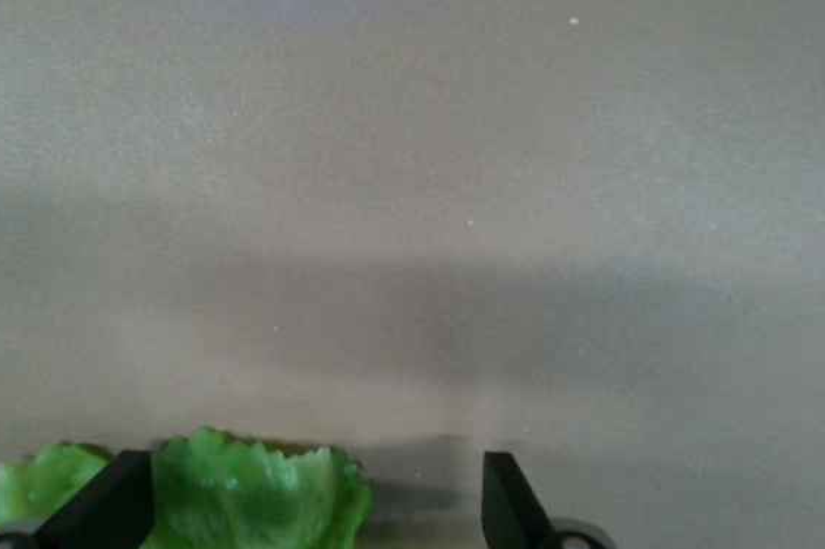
The sideways and vertical offset from the gripper's axis to the lettuce at x=239, y=520 is 1.9 centimetres left and 0.1 centimetres down.
